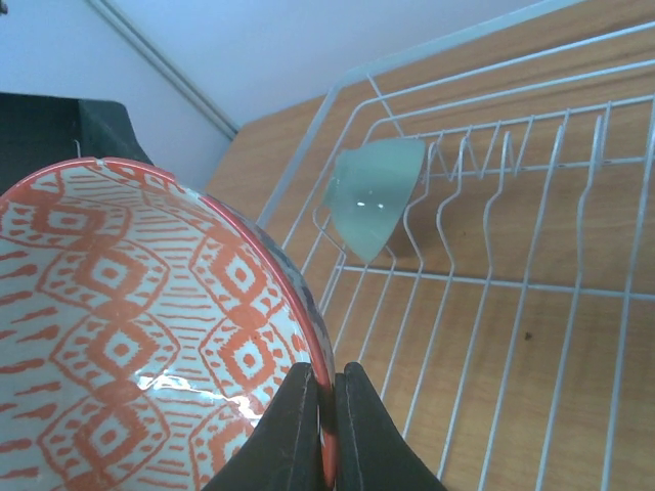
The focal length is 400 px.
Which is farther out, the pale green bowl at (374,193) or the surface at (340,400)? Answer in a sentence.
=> When the pale green bowl at (374,193) and the surface at (340,400) are compared by camera distance, the farther is the pale green bowl at (374,193).
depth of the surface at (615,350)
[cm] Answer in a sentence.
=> The estimated depth of the surface at (615,350) from the camera is 24.9 centimetres.
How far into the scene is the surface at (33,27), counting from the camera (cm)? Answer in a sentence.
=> Looking through the camera, the surface at (33,27) is about 65.7 centimetres away.
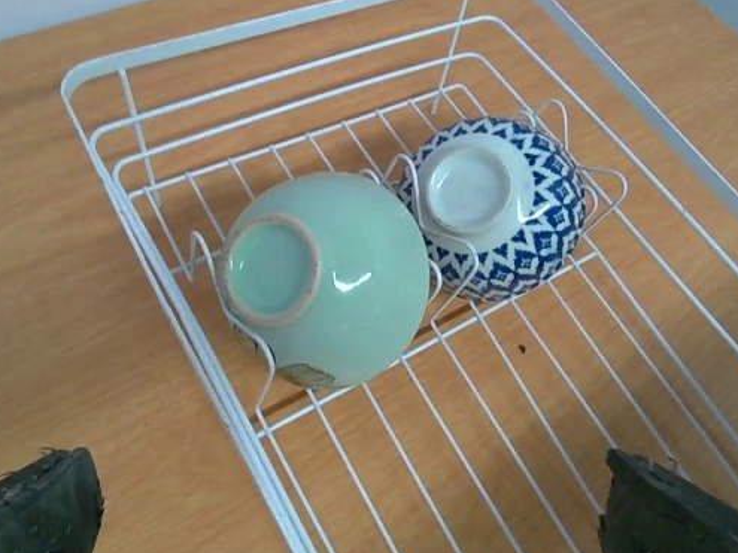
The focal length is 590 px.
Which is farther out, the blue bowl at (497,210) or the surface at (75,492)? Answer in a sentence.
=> When the blue bowl at (497,210) and the surface at (75,492) are compared by camera distance, the farther is the blue bowl at (497,210).
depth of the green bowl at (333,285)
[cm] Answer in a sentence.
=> The estimated depth of the green bowl at (333,285) from the camera is 26.5 centimetres.
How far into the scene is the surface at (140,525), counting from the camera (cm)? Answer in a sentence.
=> Looking through the camera, the surface at (140,525) is about 29.3 centimetres away.
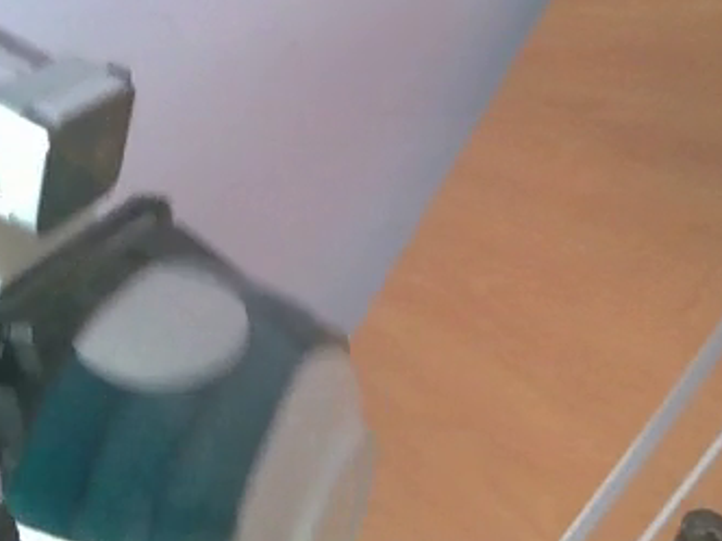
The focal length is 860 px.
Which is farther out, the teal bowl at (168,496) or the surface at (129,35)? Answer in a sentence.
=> When the teal bowl at (168,496) and the surface at (129,35) are compared by camera distance, the farther is the surface at (129,35).
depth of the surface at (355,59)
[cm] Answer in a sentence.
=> The estimated depth of the surface at (355,59) from the camera is 78.3 centimetres.
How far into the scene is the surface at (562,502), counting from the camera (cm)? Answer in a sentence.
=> Looking through the camera, the surface at (562,502) is about 50.9 centimetres away.
